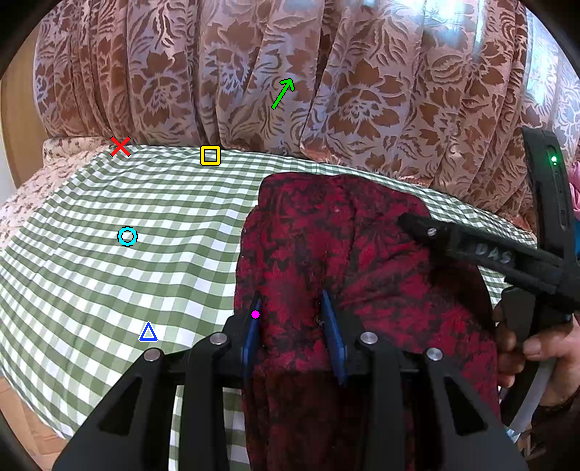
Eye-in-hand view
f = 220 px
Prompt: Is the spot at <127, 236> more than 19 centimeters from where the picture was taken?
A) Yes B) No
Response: A

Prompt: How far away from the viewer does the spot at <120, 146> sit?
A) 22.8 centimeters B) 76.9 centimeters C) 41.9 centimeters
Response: C

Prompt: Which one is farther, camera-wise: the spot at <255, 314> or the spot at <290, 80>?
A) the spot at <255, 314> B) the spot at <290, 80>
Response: B

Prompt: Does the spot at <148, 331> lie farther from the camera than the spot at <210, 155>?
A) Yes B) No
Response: B

